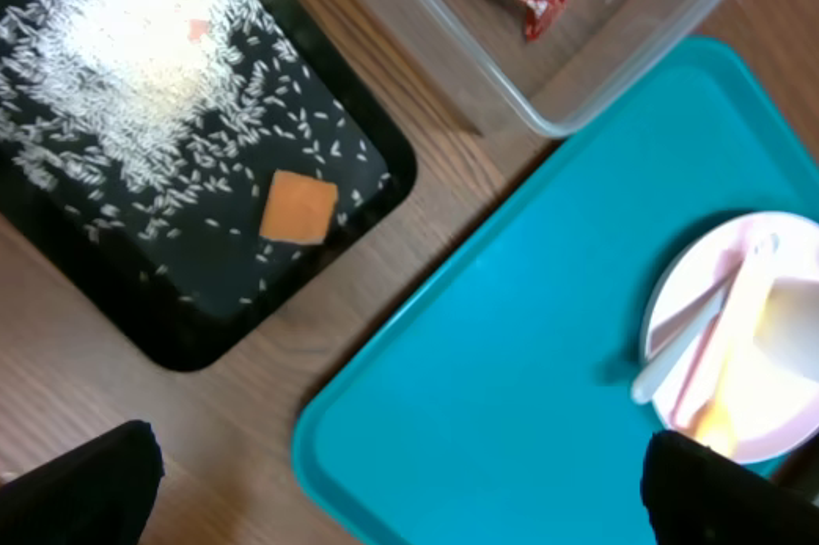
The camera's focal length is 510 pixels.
Input: What's the range from the camera to the orange cube at pixel (301, 195)? Use a full sentence.
Output: The orange cube at pixel (301, 195) sits 29.4 cm from the camera.
Input: With the gripper opened to 5 cm, will the orange cube at pixel (301, 195) fit between the fingers?
Output: yes
